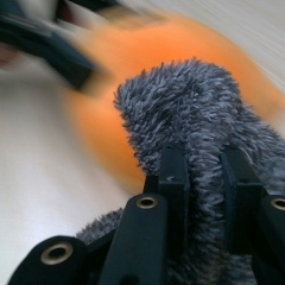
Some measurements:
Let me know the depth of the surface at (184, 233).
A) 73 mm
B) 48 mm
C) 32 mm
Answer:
A) 73 mm
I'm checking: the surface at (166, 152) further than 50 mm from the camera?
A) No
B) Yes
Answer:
B) Yes
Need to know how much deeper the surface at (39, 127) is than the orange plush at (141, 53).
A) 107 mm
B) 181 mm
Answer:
A) 107 mm
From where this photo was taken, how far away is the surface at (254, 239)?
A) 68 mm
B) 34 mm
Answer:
A) 68 mm
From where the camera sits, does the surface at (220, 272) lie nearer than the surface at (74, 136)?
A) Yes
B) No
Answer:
A) Yes
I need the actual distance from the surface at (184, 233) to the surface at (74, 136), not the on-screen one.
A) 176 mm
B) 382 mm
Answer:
A) 176 mm
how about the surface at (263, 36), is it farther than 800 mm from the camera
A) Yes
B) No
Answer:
B) No
